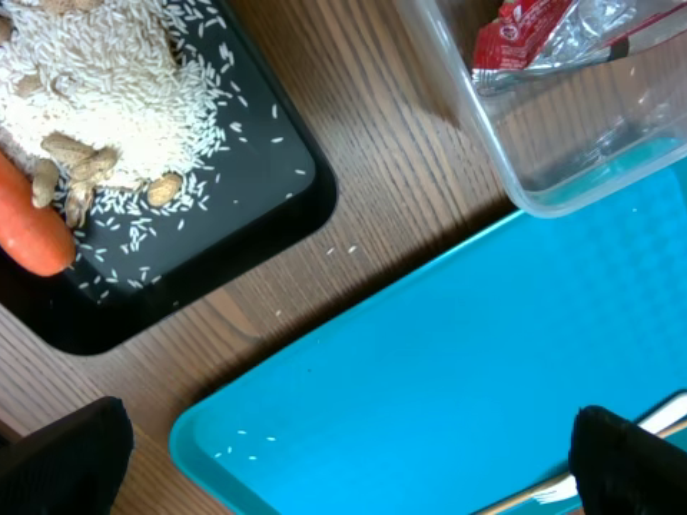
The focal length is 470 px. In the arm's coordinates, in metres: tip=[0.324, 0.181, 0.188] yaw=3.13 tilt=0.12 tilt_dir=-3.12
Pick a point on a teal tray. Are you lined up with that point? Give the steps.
Teal tray: at (402, 415)
Going straight down, the gripper lands at: (309, 170)
Gap right in the image ≈ 0.067 m
Gap up in the image ≈ -0.197 m
Image right, in the arm's axes = (cos(yaw), sin(yaw)) = (cos(3.13), sin(3.13)) = (-1.000, 0.012)
Image up, in the arm's axes = (-sin(yaw), cos(yaw)) = (-0.012, -1.000)
Move = gap right · image right + gap up · image up = 0.067 · (-1.000, 0.012) + (-0.197) · (-0.012, -1.000) = (-0.065, 0.198) m
Target = tip + move = (0.324, 0.181) + (-0.065, 0.198) = (0.259, 0.379) m
Length of the move = √((-0.065)² + 0.198²) = 0.208 m
Lined up (within 0.02 m)? 0.208 ≥ 0.02, so no
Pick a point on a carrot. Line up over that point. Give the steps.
Carrot: at (30, 233)
Going straight down, the gripper lands at: (309, 170)
Gap right in the image ≈ -0.147 m
Gap up in the image ≈ -0.023 m
Image right, in the arm's axes = (cos(yaw), sin(yaw)) = (cos(3.13), sin(3.13)) = (-1.000, 0.012)
Image up, in the arm's axes = (-sin(yaw), cos(yaw)) = (-0.012, -1.000)
Move = gap right · image right + gap up · image up = -0.147 · (-1.000, 0.012) + (-0.023) · (-0.012, -1.000) = (0.147, 0.021) m
Target = tip + move = (0.324, 0.181) + (0.147, 0.021) = (0.471, 0.202) m
Length of the move = √(0.147² + 0.021²) = 0.148 m
Lined up already (within 0.02 m)? 0.148 ≥ 0.02, so no
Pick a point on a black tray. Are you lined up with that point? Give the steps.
Black tray: at (269, 202)
Going straight down, the gripper lands at: (309, 170)
Gap right in the image ≈ -0.024 m
Gap up in the image ≈ -0.019 m
Image right, in the arm's axes = (cos(yaw), sin(yaw)) = (cos(3.13), sin(3.13)) = (-1.000, 0.012)
Image up, in the arm's axes = (-sin(yaw), cos(yaw)) = (-0.012, -1.000)
Move = gap right · image right + gap up · image up = -0.024 · (-1.000, 0.012) + (-0.019) · (-0.012, -1.000) = (0.024, 0.019) m
Target = tip + move = (0.324, 0.181) + (0.024, 0.019) = (0.348, 0.200) m
Length of the move = √(0.024² + 0.019²) = 0.031 m
Lined up (within 0.02 m)? 0.031 ≥ 0.02, so no
